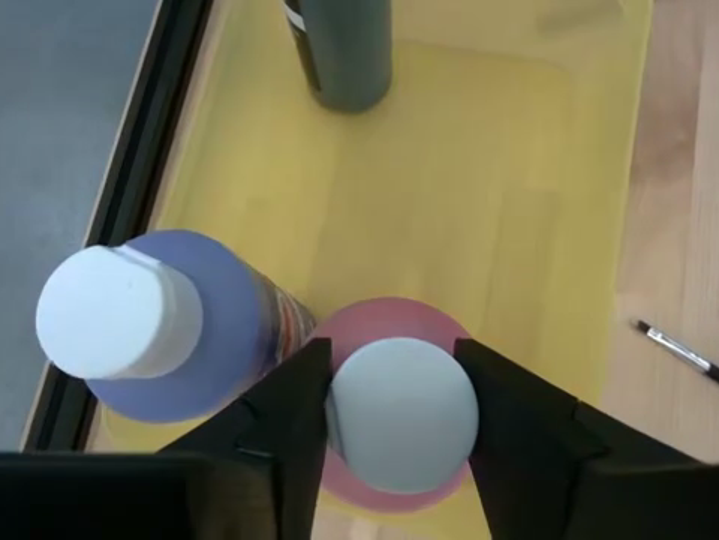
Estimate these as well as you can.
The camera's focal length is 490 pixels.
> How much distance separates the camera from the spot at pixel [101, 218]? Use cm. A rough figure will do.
It's about 26 centimetres away.
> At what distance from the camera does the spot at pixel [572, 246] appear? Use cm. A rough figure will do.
26 centimetres.
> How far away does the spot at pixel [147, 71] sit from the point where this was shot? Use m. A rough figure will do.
Its depth is about 0.28 metres.
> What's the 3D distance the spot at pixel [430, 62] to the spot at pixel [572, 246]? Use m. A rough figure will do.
~0.13 metres
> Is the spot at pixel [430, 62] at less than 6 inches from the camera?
no
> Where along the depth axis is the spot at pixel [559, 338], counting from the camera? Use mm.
Estimated at 246 millimetres.
